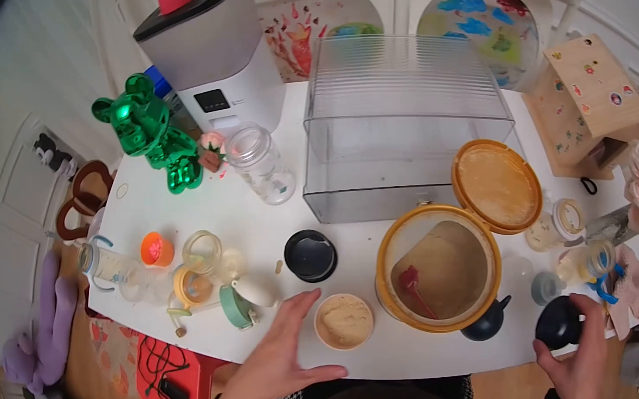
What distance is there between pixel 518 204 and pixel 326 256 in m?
0.282

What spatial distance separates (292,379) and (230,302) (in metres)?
0.142

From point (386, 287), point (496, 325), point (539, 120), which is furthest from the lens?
point (539, 120)

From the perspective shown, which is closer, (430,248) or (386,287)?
(386,287)

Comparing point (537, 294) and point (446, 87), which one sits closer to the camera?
point (537, 294)

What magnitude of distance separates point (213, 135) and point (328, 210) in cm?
27.8

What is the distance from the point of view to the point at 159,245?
0.443 meters

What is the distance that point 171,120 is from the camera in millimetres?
493

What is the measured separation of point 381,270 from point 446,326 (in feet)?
0.277

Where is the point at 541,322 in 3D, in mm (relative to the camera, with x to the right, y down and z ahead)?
(260, 145, 207)

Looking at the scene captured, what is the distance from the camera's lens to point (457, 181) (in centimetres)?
26.7

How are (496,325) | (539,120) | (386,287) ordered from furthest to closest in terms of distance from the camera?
(539,120), (496,325), (386,287)

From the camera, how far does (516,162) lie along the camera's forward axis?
283 millimetres

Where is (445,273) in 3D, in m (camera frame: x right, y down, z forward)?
(0.167, 0.098, 0.319)

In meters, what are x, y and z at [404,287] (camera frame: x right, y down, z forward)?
(0.110, 0.115, 0.321)

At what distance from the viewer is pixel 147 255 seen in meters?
0.430

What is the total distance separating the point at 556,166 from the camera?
0.378 meters

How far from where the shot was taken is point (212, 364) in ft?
1.963

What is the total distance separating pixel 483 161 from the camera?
11.38 inches

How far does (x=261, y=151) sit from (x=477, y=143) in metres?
0.283

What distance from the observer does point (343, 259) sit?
403 mm

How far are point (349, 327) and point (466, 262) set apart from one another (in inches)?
7.00

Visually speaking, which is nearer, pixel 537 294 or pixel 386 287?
pixel 386 287
